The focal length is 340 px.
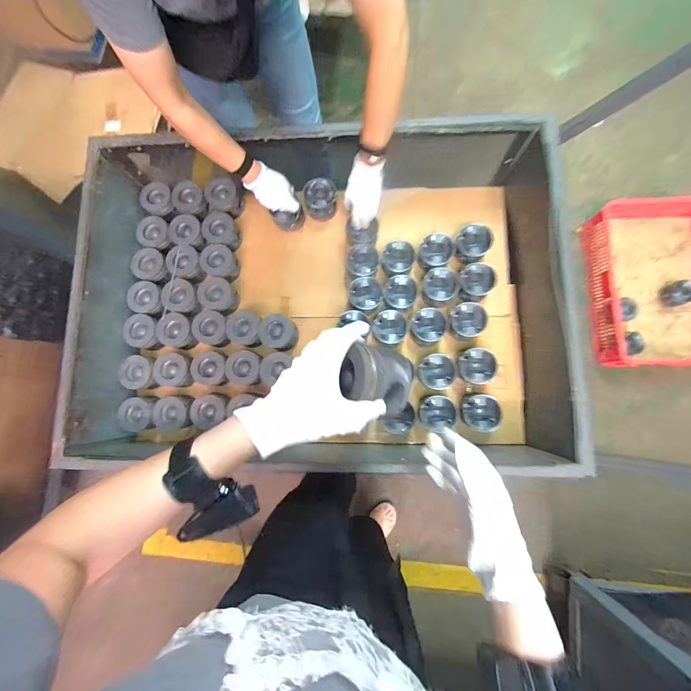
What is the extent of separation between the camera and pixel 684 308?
1307 millimetres

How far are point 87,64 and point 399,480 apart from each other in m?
2.04

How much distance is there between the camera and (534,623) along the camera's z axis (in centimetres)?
30.9

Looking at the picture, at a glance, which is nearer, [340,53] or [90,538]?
[90,538]

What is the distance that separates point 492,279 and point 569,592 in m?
0.99

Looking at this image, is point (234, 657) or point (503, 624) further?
point (503, 624)

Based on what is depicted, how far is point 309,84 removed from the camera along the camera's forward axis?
0.91 metres

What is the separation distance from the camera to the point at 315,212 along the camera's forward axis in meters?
0.91

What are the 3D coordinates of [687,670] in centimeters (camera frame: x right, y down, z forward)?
(64.9, 61.7, 65.5)

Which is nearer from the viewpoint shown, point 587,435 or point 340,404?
point 340,404

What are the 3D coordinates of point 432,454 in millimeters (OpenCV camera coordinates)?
(114, 143, 452)

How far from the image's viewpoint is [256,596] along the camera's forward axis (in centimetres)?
41.2

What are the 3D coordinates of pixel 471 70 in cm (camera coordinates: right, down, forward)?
(54.9, -119.6, 149.7)

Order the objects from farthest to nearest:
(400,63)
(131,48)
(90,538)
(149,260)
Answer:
(149,260) → (400,63) → (131,48) → (90,538)

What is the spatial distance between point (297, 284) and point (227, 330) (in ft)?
0.79

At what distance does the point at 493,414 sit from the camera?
2.762 feet

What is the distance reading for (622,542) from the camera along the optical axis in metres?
1.28

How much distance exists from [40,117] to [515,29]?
1972mm

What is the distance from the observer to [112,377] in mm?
871

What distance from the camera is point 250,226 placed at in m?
1.00

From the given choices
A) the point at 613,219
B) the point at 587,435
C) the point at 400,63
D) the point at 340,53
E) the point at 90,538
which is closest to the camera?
the point at 90,538

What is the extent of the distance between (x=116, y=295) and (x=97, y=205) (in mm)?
210

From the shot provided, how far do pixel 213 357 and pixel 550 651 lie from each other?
81.6 cm
